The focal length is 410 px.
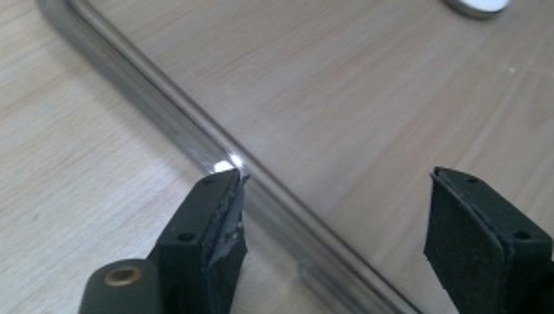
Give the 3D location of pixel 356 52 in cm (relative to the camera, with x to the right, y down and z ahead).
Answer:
(3.1, -4.1, 16.1)

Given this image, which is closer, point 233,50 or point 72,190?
point 72,190

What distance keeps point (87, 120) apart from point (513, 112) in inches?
6.28

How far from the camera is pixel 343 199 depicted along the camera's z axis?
13.1cm

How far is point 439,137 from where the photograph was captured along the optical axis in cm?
15.1

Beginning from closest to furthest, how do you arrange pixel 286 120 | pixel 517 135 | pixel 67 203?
1. pixel 67 203
2. pixel 286 120
3. pixel 517 135

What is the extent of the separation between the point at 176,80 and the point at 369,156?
0.070m

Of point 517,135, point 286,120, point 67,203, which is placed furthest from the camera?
point 517,135

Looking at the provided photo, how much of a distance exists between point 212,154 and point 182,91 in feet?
0.080

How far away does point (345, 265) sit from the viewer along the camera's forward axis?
0.399ft

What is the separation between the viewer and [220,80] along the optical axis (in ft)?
0.464

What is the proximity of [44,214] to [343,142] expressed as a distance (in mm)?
92

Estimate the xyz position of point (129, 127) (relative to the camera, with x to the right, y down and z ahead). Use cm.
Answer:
(-4.4, -0.9, 12.7)

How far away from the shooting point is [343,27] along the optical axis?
0.165 meters

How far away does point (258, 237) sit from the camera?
12.0 centimetres

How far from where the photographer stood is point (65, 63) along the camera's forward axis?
0.132m

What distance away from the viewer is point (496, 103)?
16.6cm

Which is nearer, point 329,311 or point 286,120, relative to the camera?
point 329,311

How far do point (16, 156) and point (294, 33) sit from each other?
101 mm

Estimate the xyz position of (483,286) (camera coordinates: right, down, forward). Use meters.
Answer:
(0.035, 0.022, 0.067)

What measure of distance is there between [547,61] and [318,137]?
12.6 centimetres

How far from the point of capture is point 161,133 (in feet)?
0.421

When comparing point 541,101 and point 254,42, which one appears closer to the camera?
point 254,42
